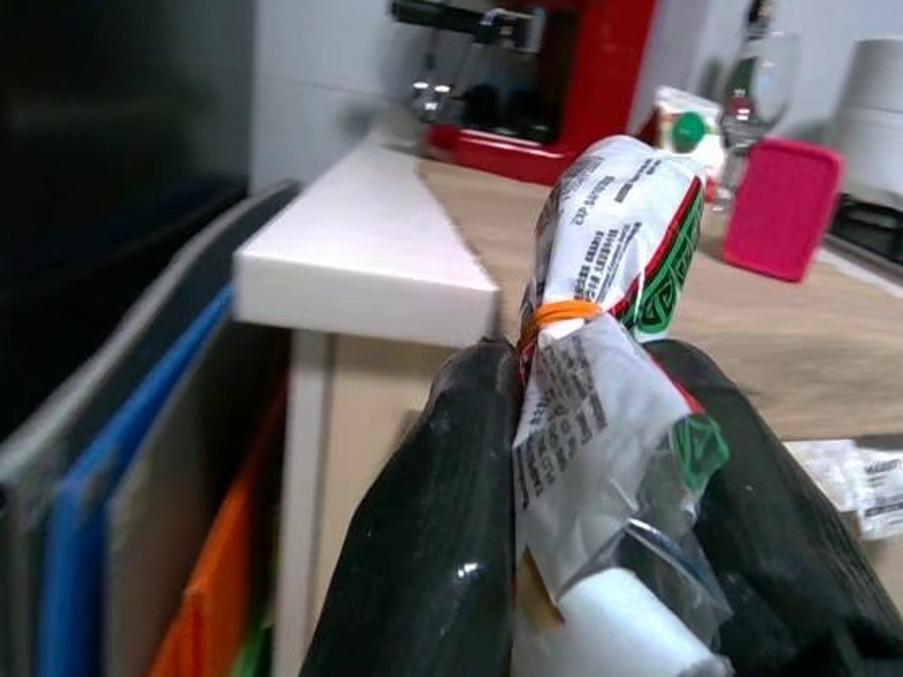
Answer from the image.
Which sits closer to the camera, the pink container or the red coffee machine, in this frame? Looks like the pink container.
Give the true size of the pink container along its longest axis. About 9.2 centimeters.
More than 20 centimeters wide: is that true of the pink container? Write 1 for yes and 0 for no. 0
